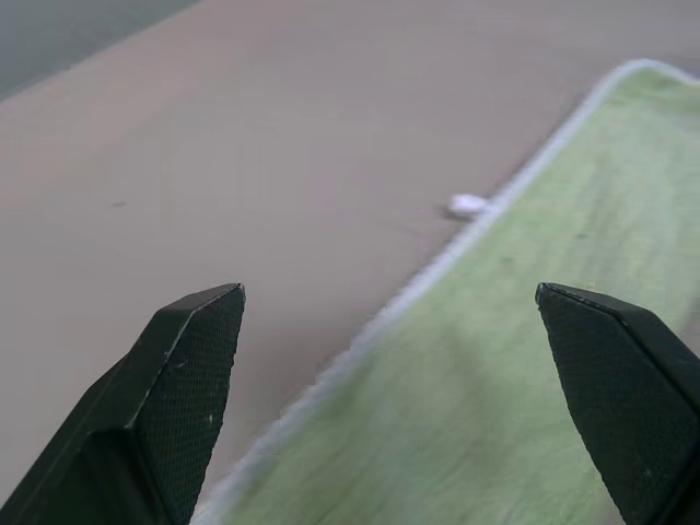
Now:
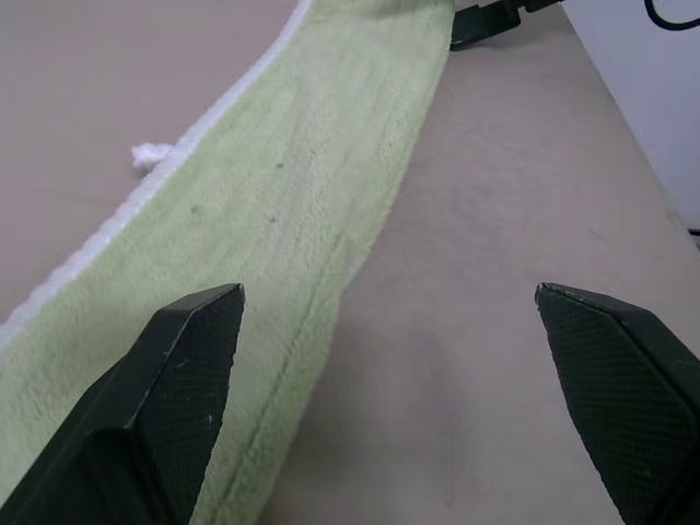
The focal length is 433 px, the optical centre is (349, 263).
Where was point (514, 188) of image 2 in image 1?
out of view
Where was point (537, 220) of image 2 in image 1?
out of view
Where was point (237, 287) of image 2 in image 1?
on the gripper
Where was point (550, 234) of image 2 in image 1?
out of view
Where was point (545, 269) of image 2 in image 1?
out of view
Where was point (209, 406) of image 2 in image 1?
on the gripper
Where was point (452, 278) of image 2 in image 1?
out of view
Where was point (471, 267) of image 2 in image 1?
out of view
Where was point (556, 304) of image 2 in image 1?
on the gripper
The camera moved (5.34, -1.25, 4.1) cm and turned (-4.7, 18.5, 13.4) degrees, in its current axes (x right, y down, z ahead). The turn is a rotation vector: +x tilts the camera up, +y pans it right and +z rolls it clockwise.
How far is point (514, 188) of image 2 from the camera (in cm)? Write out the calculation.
Match in image 1: out of view, so can't triangulate
Depth ≈ 21.3 cm
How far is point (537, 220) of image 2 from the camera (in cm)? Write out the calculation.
Match in image 1: out of view, so can't triangulate
Depth ≈ 20.3 cm
